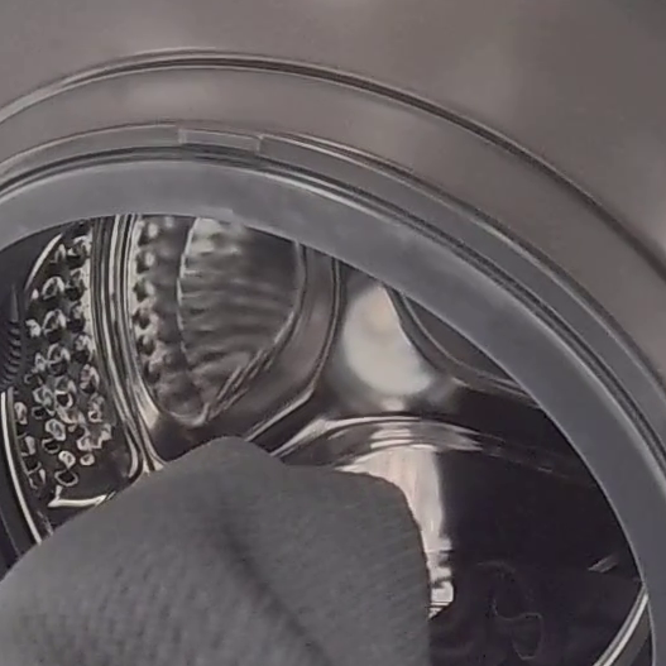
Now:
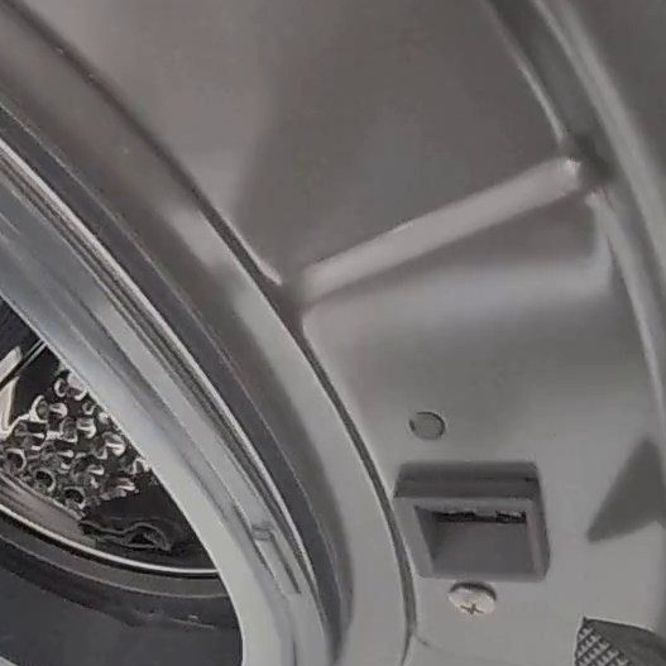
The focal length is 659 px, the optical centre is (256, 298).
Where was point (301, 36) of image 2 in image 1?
out of view
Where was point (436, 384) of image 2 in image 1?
out of view
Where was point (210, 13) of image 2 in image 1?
out of view
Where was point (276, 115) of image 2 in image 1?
out of view
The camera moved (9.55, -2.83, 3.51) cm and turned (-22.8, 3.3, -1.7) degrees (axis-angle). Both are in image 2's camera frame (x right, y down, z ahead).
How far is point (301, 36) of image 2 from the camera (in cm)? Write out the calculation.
Match in image 1: out of view, so can't triangulate
Estimated depth ≈ 6.3 cm
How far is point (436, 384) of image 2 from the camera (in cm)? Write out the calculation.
Match in image 1: out of view, so can't triangulate
Estimated depth ≈ 8.3 cm
